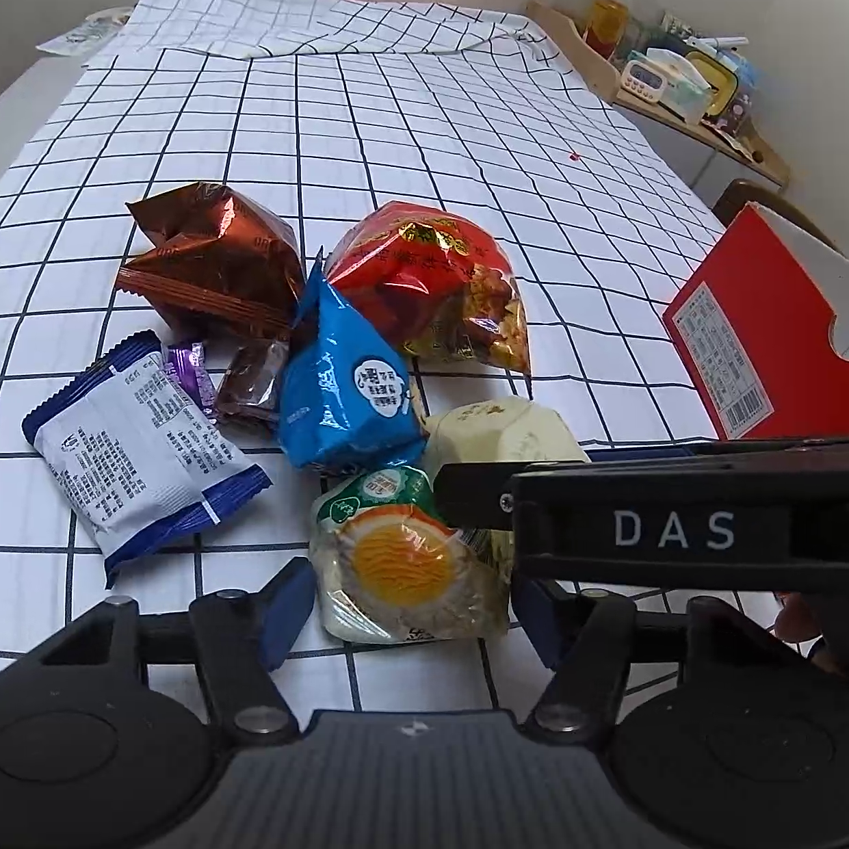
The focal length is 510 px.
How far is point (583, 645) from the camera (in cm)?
7.9
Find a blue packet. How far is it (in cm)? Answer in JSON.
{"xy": [347, 417], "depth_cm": 14.3}
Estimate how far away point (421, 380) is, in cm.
23.2
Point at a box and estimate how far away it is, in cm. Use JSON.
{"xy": [792, 343], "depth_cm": 22.0}
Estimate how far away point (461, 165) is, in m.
0.360
